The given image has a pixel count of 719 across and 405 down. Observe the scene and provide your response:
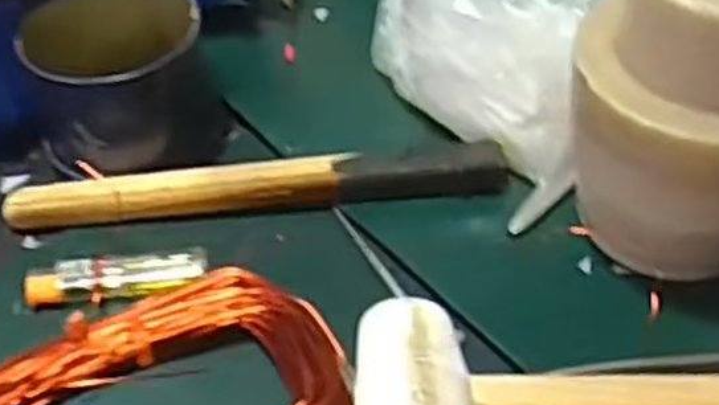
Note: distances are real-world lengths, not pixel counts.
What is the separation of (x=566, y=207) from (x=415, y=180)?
0.254ft

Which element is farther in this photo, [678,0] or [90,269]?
[90,269]

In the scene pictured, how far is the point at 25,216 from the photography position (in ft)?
1.641

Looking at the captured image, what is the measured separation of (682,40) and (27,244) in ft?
1.101

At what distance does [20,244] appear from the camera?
1.644ft

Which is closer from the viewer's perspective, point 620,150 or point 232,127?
point 620,150

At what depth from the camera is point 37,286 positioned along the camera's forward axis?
46.3cm

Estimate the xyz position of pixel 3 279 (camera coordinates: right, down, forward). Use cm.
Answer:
(-18.0, 3.9, 48.3)

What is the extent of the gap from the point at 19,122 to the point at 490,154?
0.267 m

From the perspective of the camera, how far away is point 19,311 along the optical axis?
467 mm

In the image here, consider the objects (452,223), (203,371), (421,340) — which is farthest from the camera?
(452,223)

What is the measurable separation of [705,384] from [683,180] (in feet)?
0.274

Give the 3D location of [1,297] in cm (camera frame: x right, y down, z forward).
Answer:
(-17.8, 4.7, 47.4)

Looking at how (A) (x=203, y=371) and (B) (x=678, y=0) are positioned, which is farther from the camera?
(A) (x=203, y=371)

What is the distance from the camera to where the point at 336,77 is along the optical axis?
57.3 centimetres

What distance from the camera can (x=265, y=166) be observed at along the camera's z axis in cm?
50.3

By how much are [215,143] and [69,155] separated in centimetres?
8.1

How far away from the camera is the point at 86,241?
19.62 inches

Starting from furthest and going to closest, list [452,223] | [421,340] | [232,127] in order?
1. [232,127]
2. [452,223]
3. [421,340]

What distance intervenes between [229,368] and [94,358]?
60 mm

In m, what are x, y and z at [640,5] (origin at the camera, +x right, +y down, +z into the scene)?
(0.115, -0.081, 0.397)

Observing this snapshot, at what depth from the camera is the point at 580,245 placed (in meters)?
0.481

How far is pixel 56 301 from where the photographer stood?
1.522 feet
